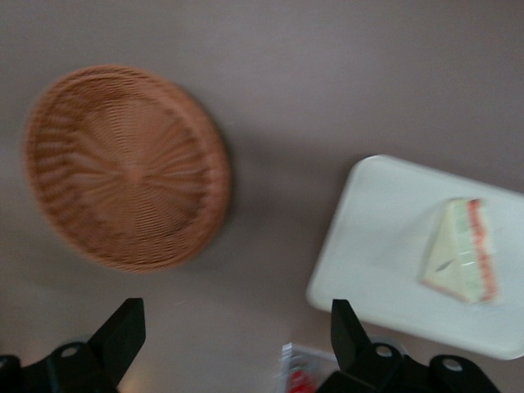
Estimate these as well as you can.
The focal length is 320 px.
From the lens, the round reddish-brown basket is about 478 millimeters away.
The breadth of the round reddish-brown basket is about 293 millimeters.
